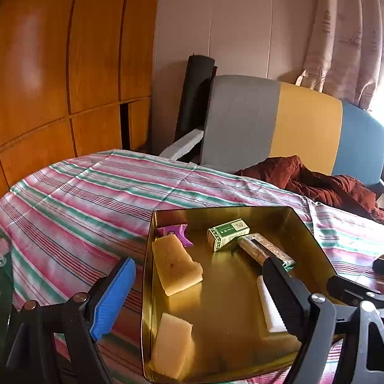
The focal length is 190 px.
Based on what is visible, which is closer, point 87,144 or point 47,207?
point 47,207

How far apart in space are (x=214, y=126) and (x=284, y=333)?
3.294ft

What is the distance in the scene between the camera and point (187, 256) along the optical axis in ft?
0.824

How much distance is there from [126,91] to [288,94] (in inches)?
36.88

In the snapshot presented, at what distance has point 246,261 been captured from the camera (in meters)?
0.304

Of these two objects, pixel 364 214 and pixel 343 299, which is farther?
pixel 364 214

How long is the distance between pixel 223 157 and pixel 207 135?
0.151 m

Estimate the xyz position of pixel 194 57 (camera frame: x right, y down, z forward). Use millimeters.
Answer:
(11, -844, 987)

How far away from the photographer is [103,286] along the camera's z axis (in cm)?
8.0

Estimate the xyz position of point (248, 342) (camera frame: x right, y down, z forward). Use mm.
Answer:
(72, 193, 185)

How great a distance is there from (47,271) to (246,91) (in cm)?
110.1

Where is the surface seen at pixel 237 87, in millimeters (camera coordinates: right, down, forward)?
(245, -578, 926)

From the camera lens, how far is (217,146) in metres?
1.054

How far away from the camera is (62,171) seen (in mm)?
567

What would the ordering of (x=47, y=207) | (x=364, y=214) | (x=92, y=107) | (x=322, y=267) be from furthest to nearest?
1. (x=92, y=107)
2. (x=364, y=214)
3. (x=47, y=207)
4. (x=322, y=267)

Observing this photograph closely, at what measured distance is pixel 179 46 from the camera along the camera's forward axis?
108.2cm

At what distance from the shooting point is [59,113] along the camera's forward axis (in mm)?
642

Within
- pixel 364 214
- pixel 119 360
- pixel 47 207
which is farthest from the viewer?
pixel 364 214

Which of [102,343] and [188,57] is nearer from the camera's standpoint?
[102,343]

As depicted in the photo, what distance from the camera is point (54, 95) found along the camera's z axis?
1.902 feet

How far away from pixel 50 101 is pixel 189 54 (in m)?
0.960

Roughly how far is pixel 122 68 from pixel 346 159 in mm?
1368

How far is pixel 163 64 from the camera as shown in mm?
1181
